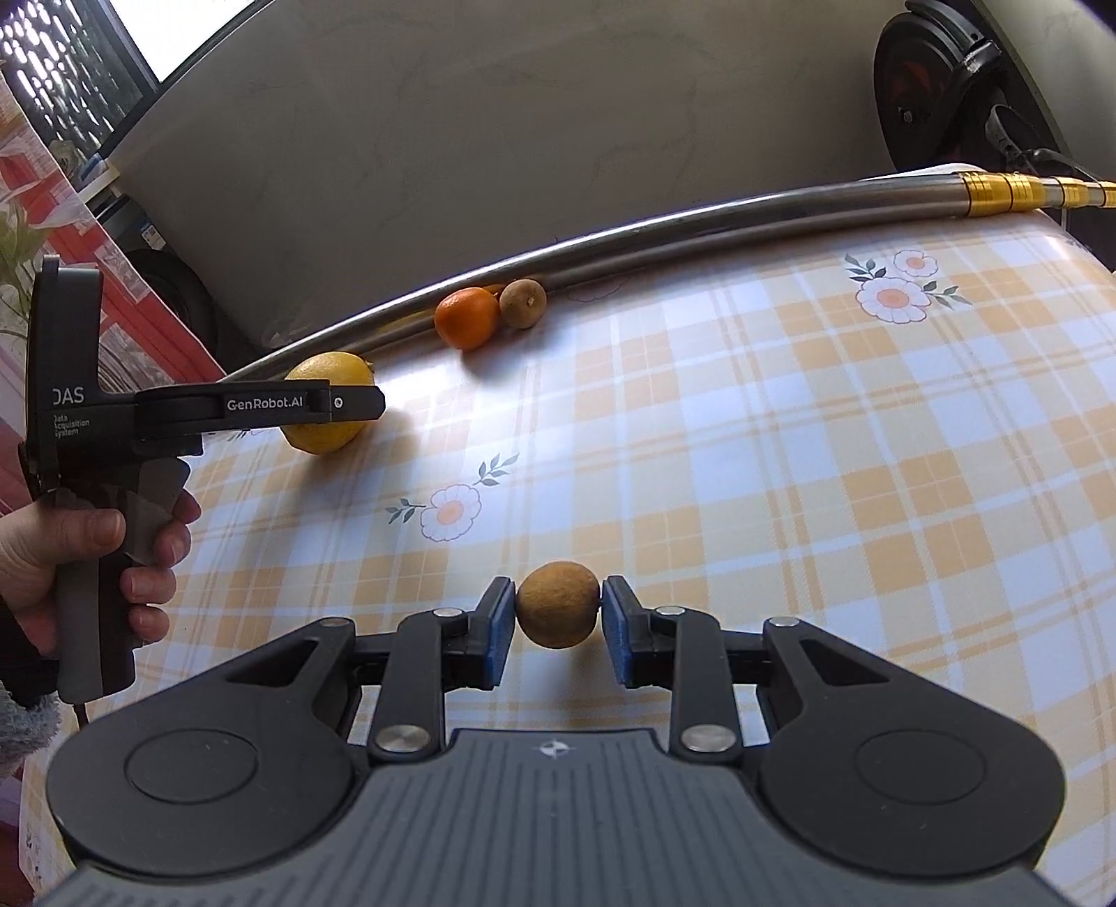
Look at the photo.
Query: Which of the small brown fruit at [524, 297] or the brown kiwi-like fruit at [559, 596] would a ball rolled straight from the camera at constant speed take longer to hit, if aimed at each in turn?
Result: the small brown fruit
Query: If the photo is trimmed a little at a time from the bottom, which of the brown kiwi-like fruit at [559, 596] or the small brown fruit at [524, 297] gets cut off first?
Result: the brown kiwi-like fruit
Query: Suppose a depth sensor read the brown kiwi-like fruit at [559, 596] as exactly as far away as the small brown fruit at [524, 297], and the reading for the small brown fruit at [524, 297] was accurate. Was the reading for the brown kiwi-like fruit at [559, 596] too low or too high?
Result: too high
